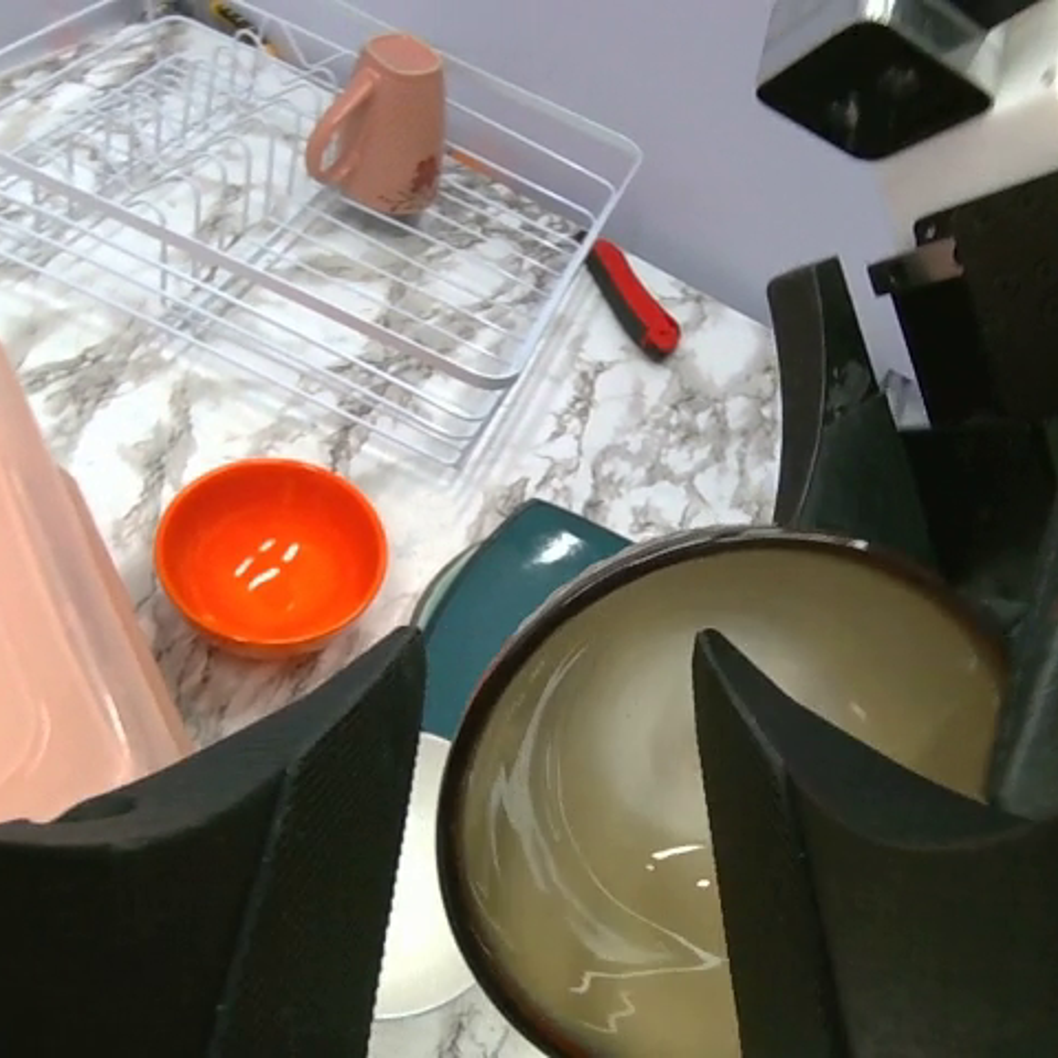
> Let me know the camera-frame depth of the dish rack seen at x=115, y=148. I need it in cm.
64.3cm.
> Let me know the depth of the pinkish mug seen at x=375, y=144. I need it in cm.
61.0cm.
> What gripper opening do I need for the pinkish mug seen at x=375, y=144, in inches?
3.1in.
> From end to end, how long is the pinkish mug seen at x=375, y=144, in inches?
4.7in.
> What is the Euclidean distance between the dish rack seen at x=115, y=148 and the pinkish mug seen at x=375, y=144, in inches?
8.2in.
